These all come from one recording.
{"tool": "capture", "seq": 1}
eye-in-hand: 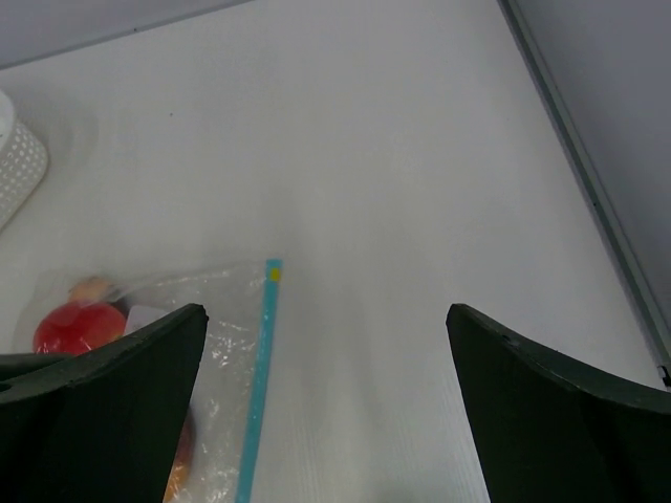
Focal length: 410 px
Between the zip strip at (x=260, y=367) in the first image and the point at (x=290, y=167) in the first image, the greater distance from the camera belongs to the point at (x=290, y=167) in the first image.
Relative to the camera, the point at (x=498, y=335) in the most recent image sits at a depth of 0.109m.
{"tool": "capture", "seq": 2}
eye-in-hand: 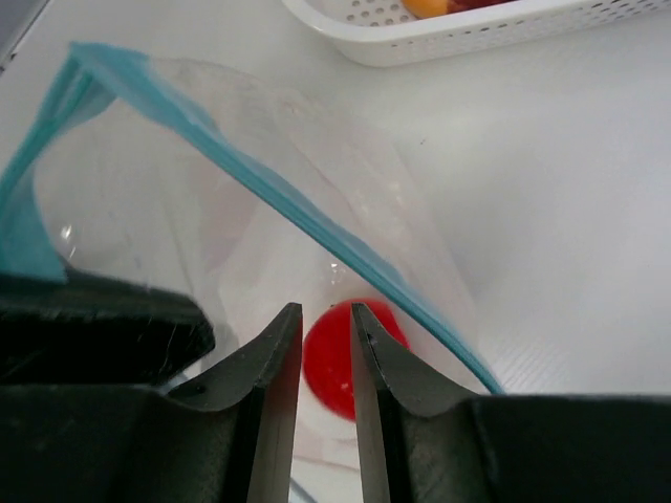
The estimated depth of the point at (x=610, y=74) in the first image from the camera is 0.420m.
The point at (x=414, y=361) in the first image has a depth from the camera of 0.411m.
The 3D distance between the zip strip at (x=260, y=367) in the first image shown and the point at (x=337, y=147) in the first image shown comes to 0.275m.
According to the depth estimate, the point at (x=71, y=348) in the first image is 0.376m from the camera.
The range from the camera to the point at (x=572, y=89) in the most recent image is 0.306m.
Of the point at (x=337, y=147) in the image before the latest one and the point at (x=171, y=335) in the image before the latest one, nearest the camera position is the point at (x=171, y=335) in the image before the latest one.
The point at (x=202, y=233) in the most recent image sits 0.348m from the camera.
